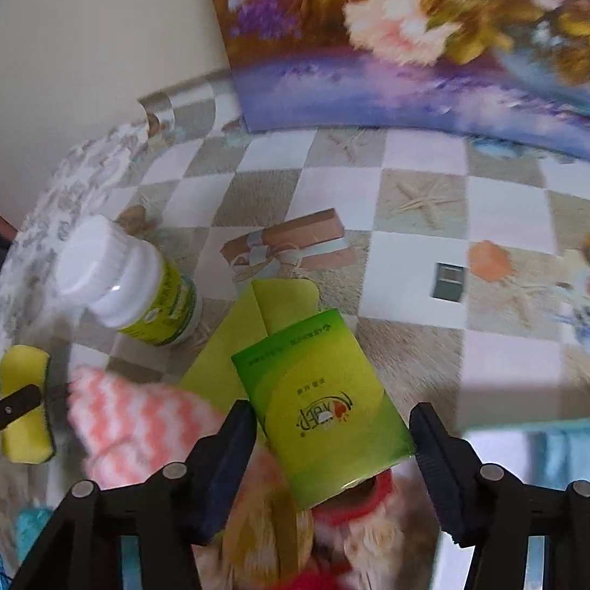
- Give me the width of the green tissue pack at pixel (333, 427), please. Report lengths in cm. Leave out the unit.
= 4.3
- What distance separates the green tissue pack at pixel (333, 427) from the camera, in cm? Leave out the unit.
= 10.6
